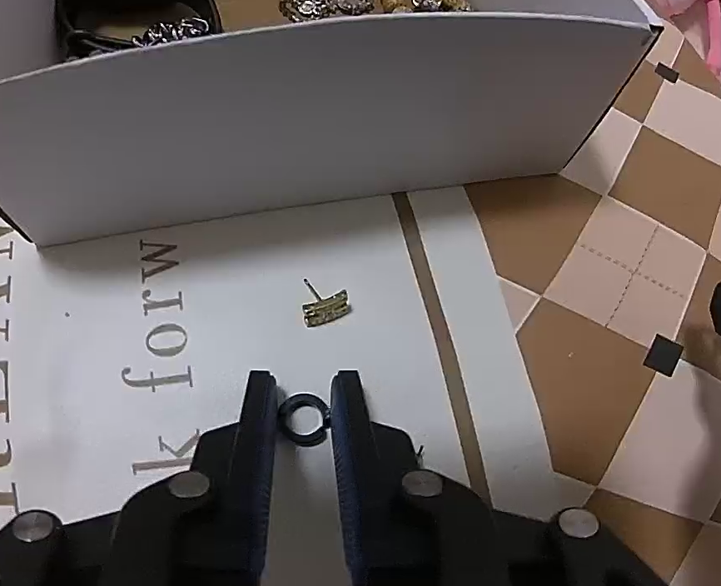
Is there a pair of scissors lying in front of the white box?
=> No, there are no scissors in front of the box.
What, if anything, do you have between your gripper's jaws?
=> A small, dark ring is between the jaws.
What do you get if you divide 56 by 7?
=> 8
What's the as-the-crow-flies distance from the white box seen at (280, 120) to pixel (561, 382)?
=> Roughly 4.1 in
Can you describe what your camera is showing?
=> Two black gripper jaws are around a small dark ring, with a small gold-coloured earring-like piece lying beyond it and a white box of jewellery-like items behind, all on a surface with printed letters and brown and pale checks.
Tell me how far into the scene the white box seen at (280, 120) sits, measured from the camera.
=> Roughly 4.3 in
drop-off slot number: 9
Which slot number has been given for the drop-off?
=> The drop-off slot is number 9.
